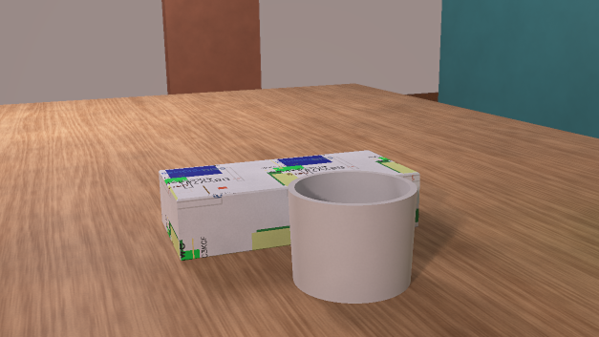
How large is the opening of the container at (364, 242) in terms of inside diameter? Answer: 5.1 cm
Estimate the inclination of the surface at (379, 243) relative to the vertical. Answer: 2°
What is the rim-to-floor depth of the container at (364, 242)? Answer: 4.0 cm
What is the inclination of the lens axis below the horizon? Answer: 14°
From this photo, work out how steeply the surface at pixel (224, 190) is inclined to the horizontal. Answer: 2°
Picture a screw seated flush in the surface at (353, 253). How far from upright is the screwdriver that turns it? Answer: 88°
